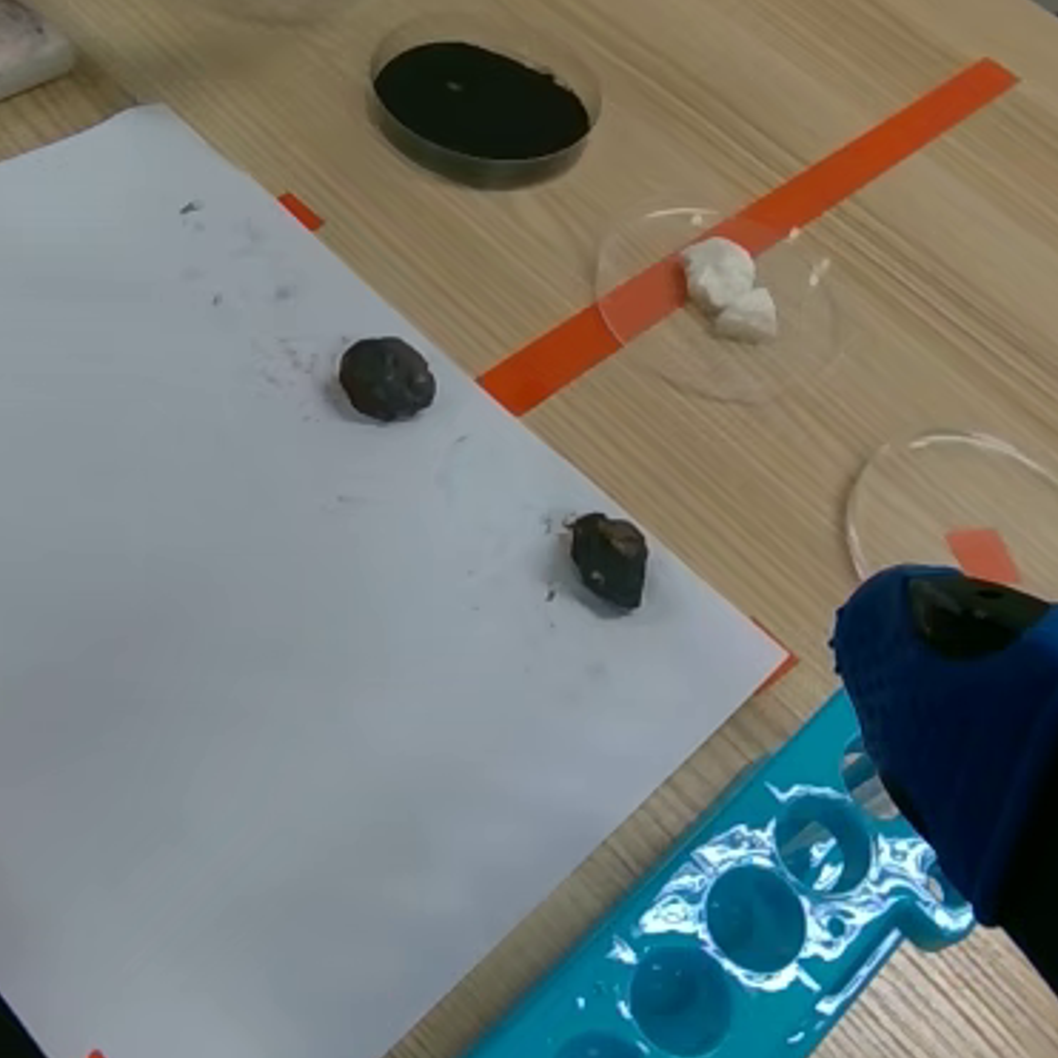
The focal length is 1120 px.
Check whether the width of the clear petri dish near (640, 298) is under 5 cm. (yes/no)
No
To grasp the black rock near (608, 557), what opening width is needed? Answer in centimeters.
2.1 cm
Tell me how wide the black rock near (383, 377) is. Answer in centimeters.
2.8 cm
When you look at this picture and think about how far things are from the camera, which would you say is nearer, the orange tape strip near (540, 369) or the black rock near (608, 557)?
The black rock
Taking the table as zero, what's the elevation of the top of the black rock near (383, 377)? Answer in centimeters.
1.6 cm
